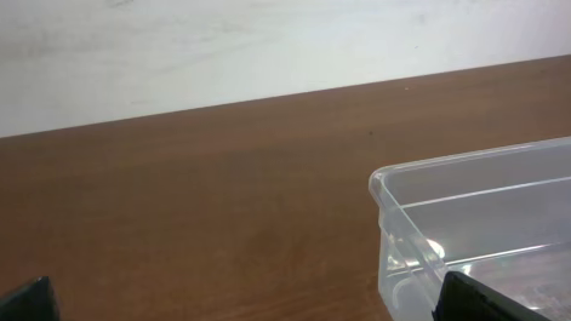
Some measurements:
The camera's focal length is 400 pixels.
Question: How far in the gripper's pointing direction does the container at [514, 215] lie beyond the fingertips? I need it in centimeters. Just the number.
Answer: 17.8

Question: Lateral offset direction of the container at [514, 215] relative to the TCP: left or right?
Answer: right

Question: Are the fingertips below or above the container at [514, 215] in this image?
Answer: below

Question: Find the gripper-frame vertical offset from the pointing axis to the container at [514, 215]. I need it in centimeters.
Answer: 9.9 down

